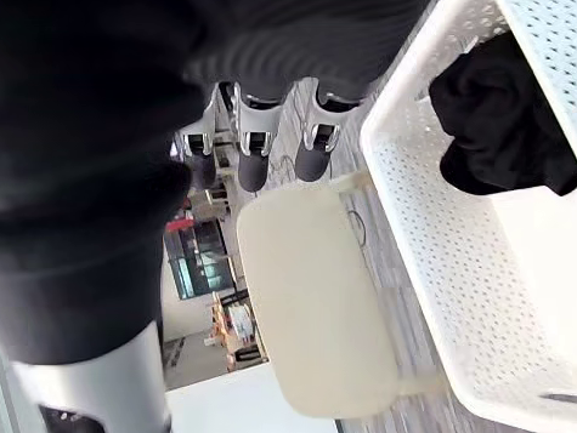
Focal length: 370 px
- How far is the surface at x=397, y=70 from me, looking through this camera in cm? Roughly is fine. Write numbers in words.
- forty centimetres
- the surface at x=382, y=38 vs the surface at x=486, y=96, which is further away
- the surface at x=486, y=96
- Guess how far the surface at x=463, y=85 is from the lens. Use cm. Roughly is fine. Write numbers in words.
- thirty-five centimetres
- depth from camera for the surface at x=417, y=240
Use cm. Roughly is fine. Write numbers in words.
- forty-eight centimetres
- Which is closer: the surface at x=254, y=130, the surface at x=306, y=323?
- the surface at x=254, y=130
- How long would a straight line from the surface at x=306, y=323 to the surface at x=397, y=70 be in cm? Roughly is fine. Write numbers in words.
- thirty-eight centimetres
